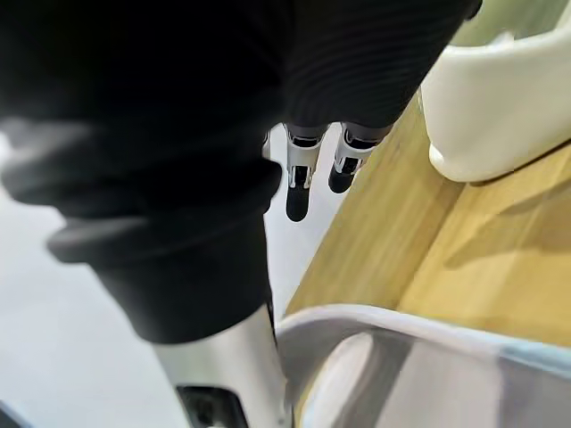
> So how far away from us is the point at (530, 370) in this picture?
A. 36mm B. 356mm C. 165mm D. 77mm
D.
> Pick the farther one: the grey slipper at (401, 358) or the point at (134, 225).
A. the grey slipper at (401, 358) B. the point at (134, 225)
A.
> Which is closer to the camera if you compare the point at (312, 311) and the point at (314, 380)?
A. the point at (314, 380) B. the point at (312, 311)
B.
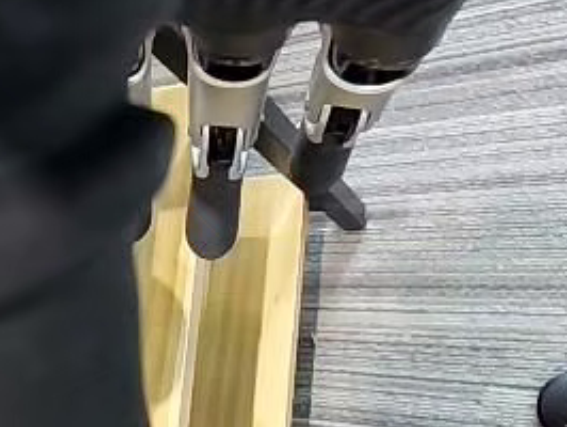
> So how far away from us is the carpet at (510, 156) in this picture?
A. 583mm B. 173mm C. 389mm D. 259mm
A.
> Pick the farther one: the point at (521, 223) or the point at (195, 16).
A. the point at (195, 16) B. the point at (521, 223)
B.
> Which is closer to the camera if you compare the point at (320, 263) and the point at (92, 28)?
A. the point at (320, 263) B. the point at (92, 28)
B.
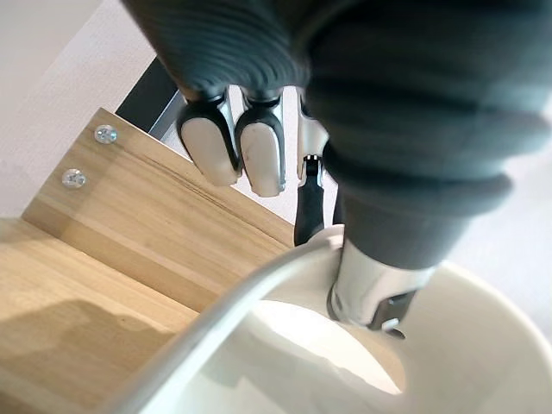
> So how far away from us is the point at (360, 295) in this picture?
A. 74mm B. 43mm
A.
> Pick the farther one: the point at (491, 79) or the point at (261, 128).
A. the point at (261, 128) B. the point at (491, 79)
A.
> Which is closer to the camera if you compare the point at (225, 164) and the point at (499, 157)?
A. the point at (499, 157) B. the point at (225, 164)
A.
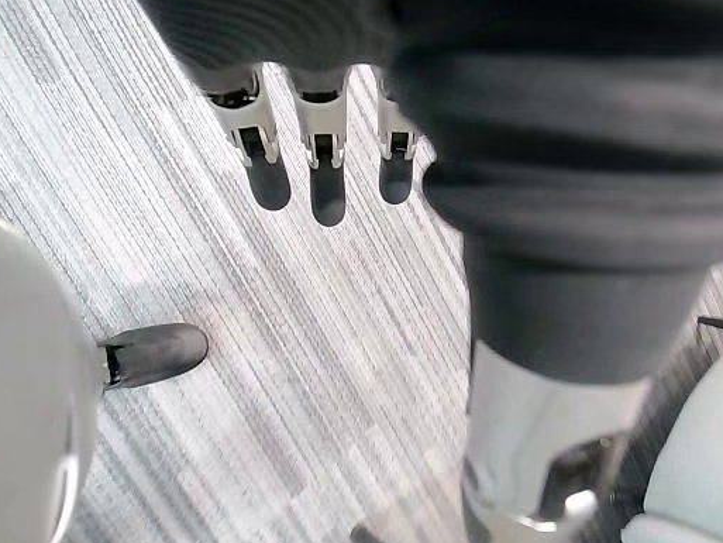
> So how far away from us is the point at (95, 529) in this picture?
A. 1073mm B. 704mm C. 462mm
C.
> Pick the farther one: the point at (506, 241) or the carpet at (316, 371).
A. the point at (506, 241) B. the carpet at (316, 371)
B.
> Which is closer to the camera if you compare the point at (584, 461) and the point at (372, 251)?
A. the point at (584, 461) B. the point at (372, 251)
A.
